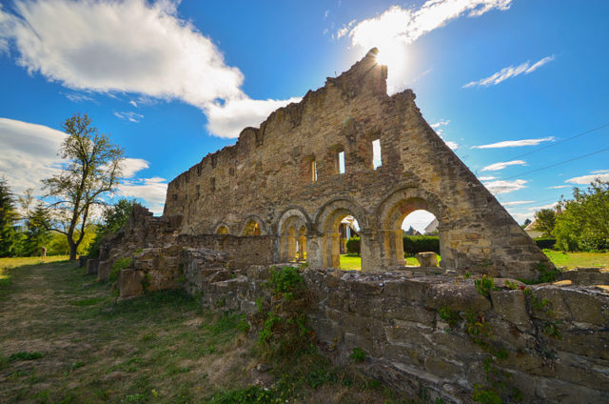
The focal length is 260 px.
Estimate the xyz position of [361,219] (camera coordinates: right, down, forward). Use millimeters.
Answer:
(2329, 724, 10555)

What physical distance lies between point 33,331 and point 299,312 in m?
4.93

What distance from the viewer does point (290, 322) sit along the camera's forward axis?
3.43 m

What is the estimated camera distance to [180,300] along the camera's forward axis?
6.41m

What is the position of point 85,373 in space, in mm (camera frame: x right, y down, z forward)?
(-2762, 2151, 3230)

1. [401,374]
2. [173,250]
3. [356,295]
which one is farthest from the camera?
[173,250]

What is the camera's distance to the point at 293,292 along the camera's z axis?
3588mm

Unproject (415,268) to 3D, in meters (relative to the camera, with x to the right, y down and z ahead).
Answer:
(3.71, 2.22, 8.59)

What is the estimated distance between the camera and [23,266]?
52.4 feet

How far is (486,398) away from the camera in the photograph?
6.70ft

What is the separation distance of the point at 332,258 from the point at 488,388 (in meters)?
9.93

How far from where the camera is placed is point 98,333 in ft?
15.0

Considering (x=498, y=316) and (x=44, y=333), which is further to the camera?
(x=44, y=333)

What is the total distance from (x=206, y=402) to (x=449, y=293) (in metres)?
2.61

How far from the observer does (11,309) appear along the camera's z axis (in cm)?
602

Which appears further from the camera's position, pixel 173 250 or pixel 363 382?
pixel 173 250

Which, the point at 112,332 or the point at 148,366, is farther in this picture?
the point at 112,332

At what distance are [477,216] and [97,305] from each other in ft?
35.2

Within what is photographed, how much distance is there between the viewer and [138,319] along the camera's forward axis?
5.30 metres

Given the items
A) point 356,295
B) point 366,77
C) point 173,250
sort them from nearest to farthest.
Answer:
point 356,295 < point 173,250 < point 366,77

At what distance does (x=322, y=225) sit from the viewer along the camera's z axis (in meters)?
12.2

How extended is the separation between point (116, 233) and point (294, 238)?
1032 cm

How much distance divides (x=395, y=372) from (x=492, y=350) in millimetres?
956
